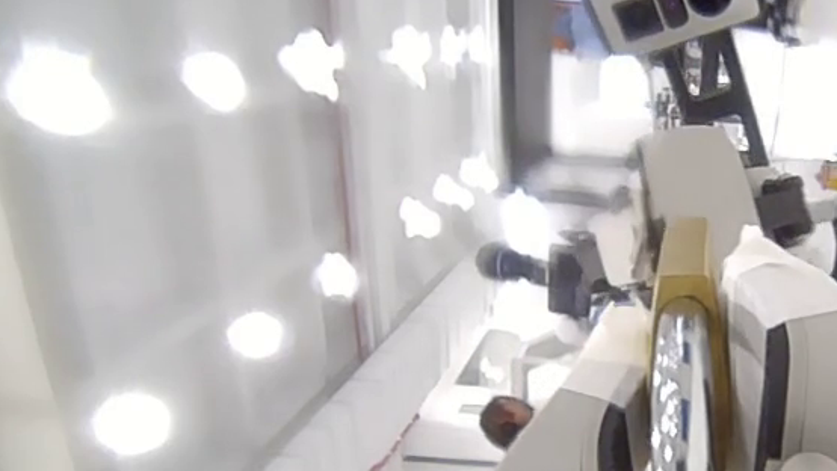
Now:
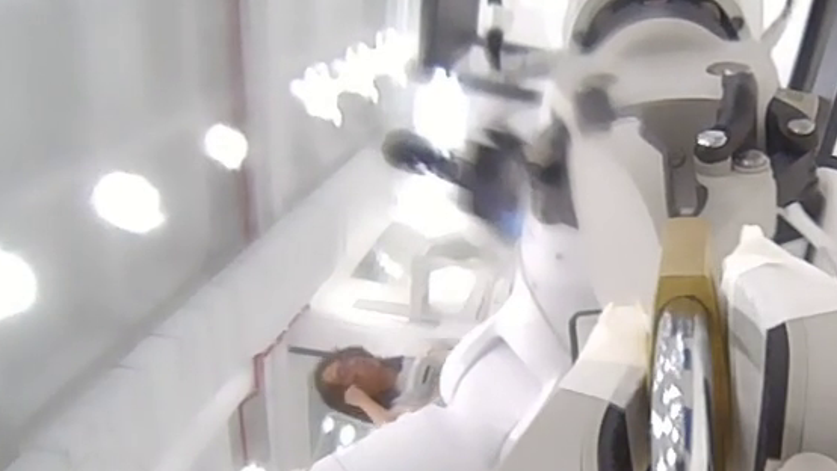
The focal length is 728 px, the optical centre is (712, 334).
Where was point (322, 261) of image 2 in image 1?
[428, 372]
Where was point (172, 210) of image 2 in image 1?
[293, 337]
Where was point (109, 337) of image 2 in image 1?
[241, 460]
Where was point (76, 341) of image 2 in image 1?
[212, 466]
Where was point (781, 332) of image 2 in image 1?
moved
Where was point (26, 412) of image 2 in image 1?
out of view
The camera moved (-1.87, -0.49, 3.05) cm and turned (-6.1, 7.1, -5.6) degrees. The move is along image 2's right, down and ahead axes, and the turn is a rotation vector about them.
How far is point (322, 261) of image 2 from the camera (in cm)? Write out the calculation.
In image 1: (428, 372)
Lens distortion: small
Without the rotation = (428, 372) rotated by (6.1, -7.1, 5.6) degrees = (319, 260)
Shift in x = 319 - 322 = -3 px, too small to triangulate
Estimated depth ≈ 557.8 cm
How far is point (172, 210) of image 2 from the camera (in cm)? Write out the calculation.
In image 1: (293, 337)
Lens distortion: too large to triangulate
Estimated depth ≈ 456.4 cm
